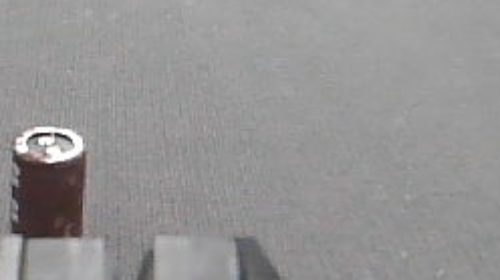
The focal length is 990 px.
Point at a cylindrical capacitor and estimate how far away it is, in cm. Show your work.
Position in the image: (49, 158)
Edge pixels: (14, 181), (84, 183)
Apparent size = sqrt((84 - 14)^2 + (183 - 181)^2) = 70 px
Actual size ≈ 2.8 cm
Distance = focal length * actual size / apparent size = 990 * 2.8 / 70 = 39.6 cm
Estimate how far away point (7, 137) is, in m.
0.49
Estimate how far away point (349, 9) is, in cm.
69.5
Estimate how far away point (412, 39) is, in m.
0.66
